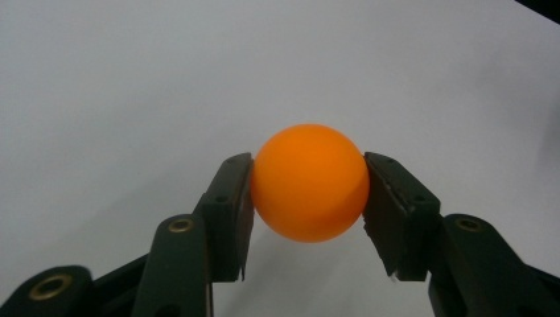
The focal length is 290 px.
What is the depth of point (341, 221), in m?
0.08
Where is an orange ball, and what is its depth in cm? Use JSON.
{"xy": [309, 178], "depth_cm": 7.0}
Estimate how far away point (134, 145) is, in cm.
16.4
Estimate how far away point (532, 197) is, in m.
0.21
